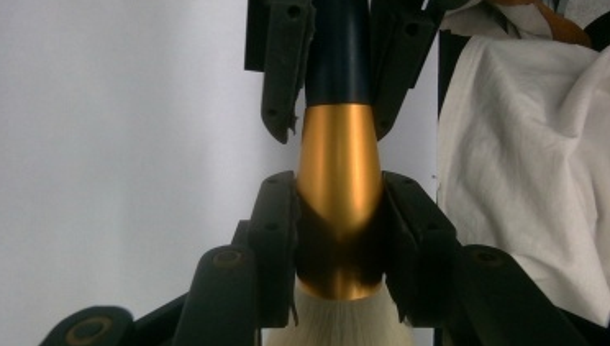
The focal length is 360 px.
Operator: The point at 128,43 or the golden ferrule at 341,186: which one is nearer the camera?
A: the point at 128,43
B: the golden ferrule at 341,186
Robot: B
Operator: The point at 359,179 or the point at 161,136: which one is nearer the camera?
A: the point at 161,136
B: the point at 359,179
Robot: B
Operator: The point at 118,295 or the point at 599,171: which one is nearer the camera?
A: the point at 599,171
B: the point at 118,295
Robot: B
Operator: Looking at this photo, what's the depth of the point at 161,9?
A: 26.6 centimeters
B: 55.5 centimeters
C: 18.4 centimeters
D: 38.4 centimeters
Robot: C
